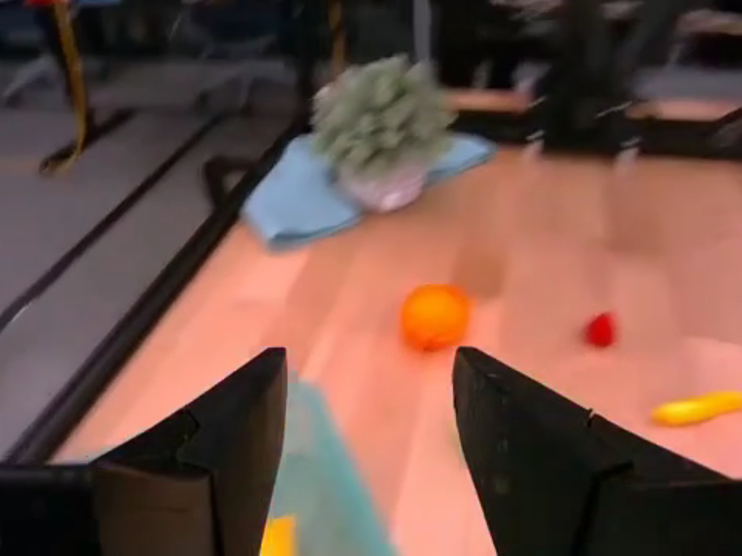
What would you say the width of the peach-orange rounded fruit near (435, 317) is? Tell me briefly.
The peach-orange rounded fruit near (435, 317) measures 2.1in across.
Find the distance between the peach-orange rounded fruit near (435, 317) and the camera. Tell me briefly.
The peach-orange rounded fruit near (435, 317) sits 15.1in from the camera.
